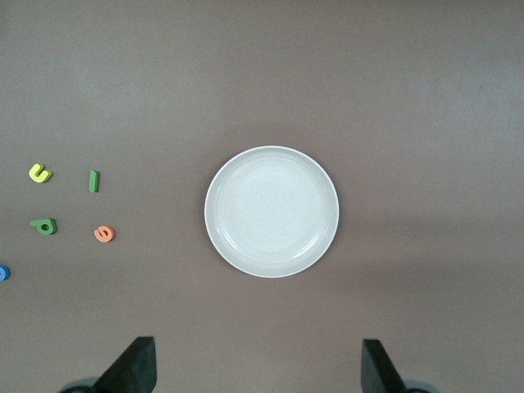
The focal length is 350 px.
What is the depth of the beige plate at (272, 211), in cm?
51.6
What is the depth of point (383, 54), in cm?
49.7
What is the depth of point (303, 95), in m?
0.51
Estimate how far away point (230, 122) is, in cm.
51.2
